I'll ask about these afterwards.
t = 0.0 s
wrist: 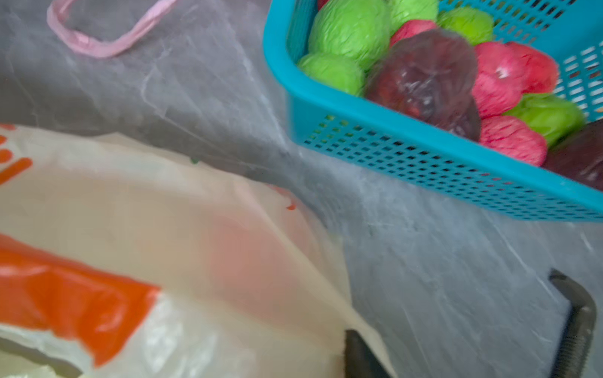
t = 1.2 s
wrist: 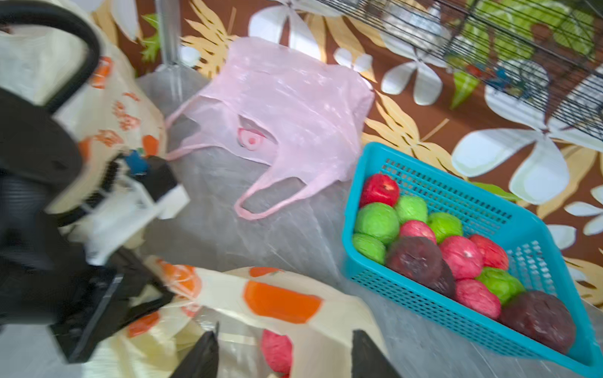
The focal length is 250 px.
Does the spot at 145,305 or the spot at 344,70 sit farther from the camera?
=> the spot at 344,70
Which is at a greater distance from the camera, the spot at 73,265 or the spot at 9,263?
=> the spot at 73,265
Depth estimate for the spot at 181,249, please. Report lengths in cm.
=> 36 cm
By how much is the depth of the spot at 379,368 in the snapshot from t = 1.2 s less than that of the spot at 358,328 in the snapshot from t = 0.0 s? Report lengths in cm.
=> 4 cm
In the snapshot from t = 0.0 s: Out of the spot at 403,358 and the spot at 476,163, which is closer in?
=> the spot at 476,163
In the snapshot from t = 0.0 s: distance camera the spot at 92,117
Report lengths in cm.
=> 20 cm
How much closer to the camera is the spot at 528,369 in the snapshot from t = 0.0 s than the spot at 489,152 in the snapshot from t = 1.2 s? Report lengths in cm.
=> 26 cm
